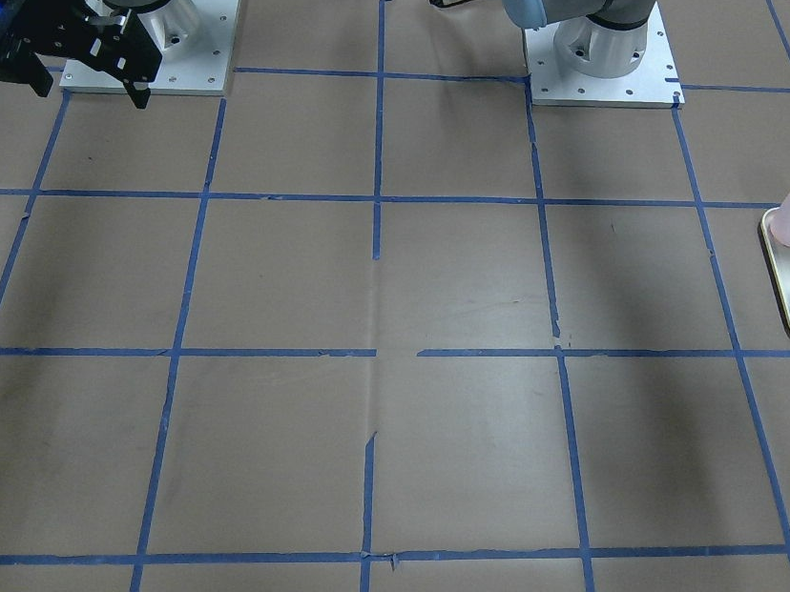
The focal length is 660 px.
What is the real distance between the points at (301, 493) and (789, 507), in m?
0.569
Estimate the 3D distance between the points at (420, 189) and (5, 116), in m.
0.645
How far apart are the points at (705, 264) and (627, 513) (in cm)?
37.1
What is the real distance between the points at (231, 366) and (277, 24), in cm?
62.2
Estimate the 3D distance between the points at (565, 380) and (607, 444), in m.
0.091
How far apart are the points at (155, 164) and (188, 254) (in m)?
0.172
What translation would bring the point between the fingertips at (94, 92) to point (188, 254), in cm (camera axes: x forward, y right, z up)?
29.9, -2.2, -14.8
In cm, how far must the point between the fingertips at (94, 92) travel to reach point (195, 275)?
33.7
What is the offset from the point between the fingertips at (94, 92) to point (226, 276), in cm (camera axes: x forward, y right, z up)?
28.8, 3.4, -17.9
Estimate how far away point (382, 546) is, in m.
0.739
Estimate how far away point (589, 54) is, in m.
1.075
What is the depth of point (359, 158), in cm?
100.2
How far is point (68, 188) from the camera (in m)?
0.951
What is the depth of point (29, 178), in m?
0.958
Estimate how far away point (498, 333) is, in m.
0.872
